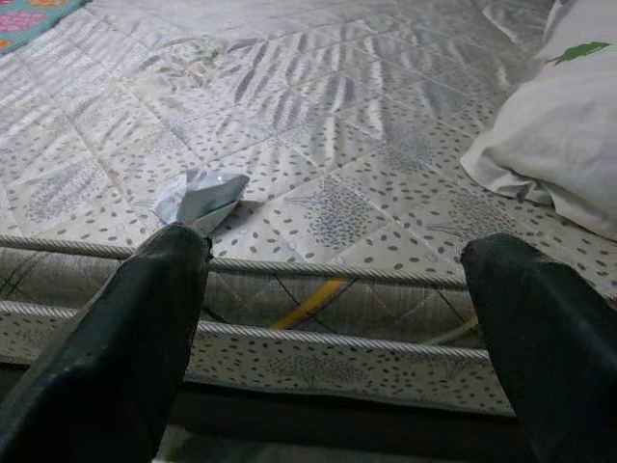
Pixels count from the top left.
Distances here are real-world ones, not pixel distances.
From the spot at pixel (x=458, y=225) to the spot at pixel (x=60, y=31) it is 850 mm.
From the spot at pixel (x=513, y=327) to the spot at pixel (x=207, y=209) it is 326 mm.
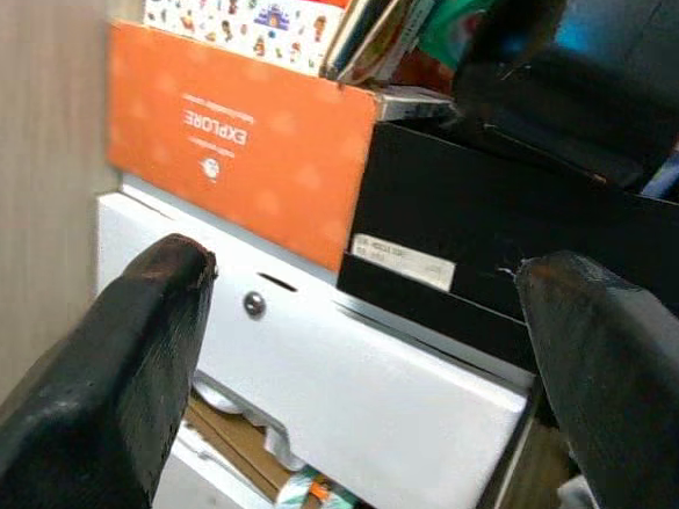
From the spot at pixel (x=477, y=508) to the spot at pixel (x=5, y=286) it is 440 mm.
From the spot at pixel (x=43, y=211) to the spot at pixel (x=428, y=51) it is 372 mm.
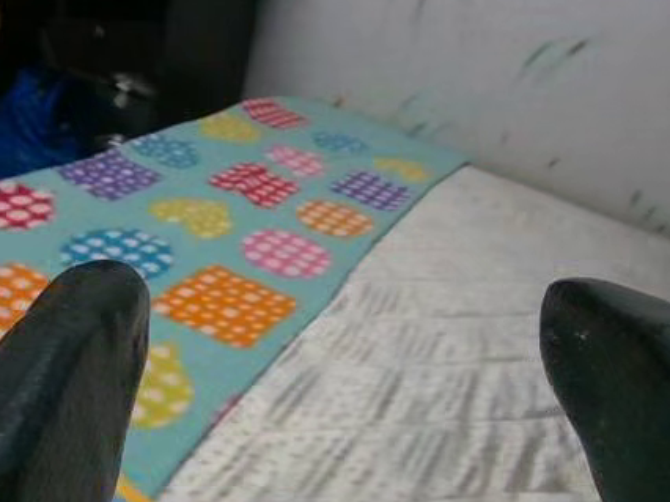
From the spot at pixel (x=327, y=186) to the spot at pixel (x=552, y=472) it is 628 mm.
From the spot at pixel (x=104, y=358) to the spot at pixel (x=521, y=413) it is 682 mm.
